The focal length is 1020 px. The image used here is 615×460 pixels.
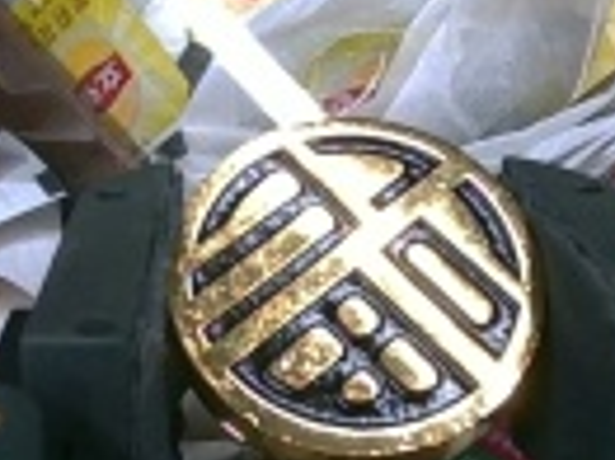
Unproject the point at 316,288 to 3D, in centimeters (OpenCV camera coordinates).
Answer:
(0.1, 0.5, 8.8)

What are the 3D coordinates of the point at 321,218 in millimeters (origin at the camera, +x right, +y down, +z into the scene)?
(1, -1, 92)

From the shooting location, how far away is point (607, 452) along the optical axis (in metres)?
0.08

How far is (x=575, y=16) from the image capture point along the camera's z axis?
14.9 cm

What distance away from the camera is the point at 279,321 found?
87 millimetres

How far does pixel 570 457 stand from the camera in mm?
82

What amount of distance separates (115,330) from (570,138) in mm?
82

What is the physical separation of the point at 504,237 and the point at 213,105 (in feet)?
0.19

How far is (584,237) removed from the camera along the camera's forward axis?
84 mm

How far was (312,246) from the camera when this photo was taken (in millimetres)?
90

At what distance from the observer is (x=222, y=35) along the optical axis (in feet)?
0.49

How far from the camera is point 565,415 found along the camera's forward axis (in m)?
0.08

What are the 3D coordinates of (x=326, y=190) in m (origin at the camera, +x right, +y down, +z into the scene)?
(0.002, -0.004, 0.093)

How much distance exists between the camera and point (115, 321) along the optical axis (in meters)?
0.07

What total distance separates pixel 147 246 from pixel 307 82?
6.1cm

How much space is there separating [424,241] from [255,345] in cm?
1.7
